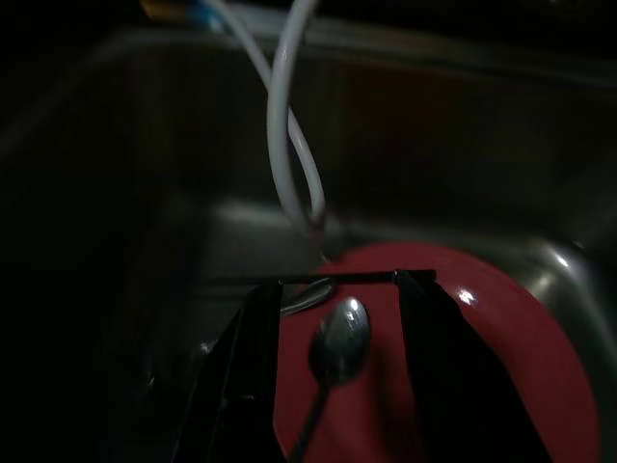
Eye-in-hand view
### How far off is the point at (507, 333) from whoever took this picture? No need to be exact.
About 31 centimeters.

### How far does the camera sit from the point at (194, 40)? No need to be exact.
About 28 centimeters.

### What's the range from the camera to the point at (513, 319)? No need to be exact.
About 32 centimeters.

### How far back from the lens is the point at (332, 43)? No need to be exact.
About 26 centimeters.

### How far off is the point at (487, 274) from whoever took this picture? No need to be exact.
About 34 centimeters.

### What's the camera's distance to the point at (239, 216)? No need to be exact.
About 39 centimeters.

